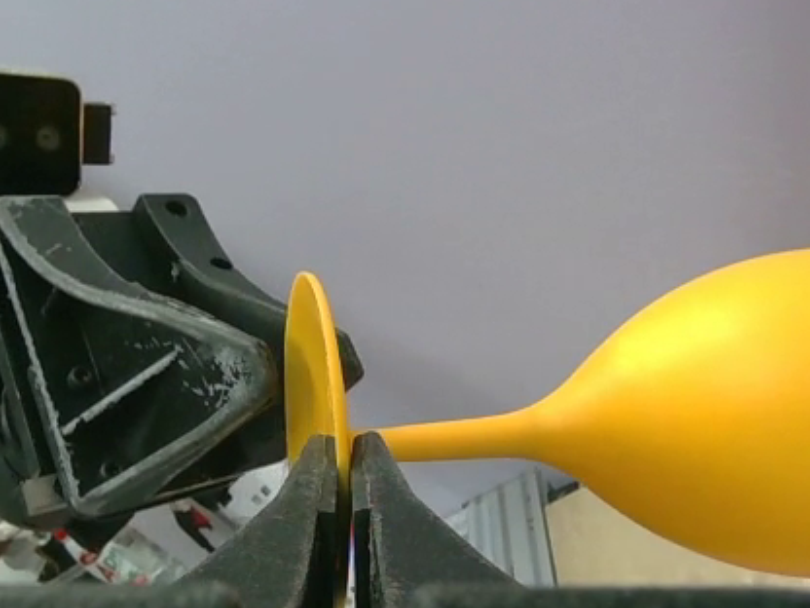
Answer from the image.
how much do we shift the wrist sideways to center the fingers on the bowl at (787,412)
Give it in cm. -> 8.6 right
